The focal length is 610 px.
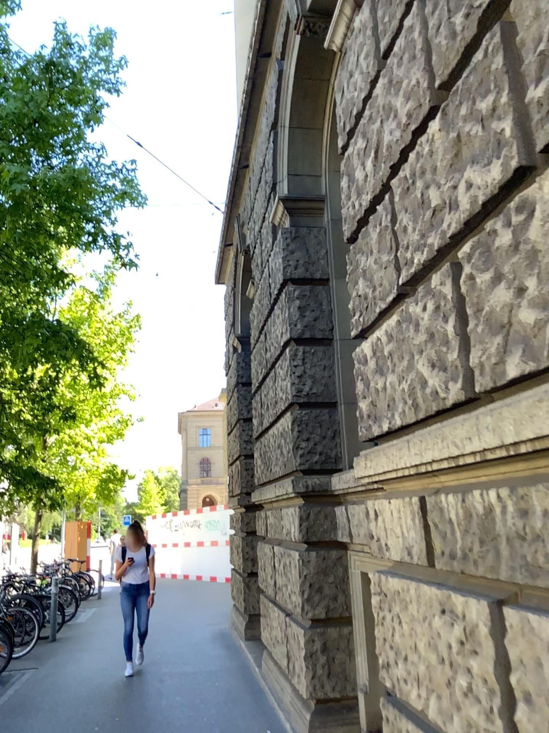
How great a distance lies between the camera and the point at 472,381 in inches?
70.1

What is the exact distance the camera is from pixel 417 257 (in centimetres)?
218

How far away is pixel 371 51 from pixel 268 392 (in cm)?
283

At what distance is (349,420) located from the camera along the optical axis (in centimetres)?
450

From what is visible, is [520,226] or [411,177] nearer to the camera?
[520,226]

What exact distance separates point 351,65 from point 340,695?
397 centimetres

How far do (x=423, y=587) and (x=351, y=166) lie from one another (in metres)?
1.94

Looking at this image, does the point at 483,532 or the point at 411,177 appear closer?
the point at 483,532

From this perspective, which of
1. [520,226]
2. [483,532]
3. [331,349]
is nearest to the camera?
[520,226]

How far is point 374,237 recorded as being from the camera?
2631 millimetres

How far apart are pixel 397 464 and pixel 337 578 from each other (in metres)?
2.32

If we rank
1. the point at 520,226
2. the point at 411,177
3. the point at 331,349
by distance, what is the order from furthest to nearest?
the point at 331,349 → the point at 411,177 → the point at 520,226

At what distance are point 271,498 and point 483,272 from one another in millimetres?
3419

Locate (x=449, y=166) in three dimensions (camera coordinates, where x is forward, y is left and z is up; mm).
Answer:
(1926, -548, 627)

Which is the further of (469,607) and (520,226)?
(469,607)

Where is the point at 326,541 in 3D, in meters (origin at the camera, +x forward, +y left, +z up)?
(4.36, -0.36, -1.26)

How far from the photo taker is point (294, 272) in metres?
4.88

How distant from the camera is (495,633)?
65.1 inches

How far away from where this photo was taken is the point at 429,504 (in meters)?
2.09

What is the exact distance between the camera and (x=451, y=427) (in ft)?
6.16

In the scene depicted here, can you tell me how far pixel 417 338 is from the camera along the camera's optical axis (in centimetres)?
219

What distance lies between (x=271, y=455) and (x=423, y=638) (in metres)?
2.77

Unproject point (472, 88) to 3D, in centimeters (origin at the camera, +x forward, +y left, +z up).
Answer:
(178, -57, 81)
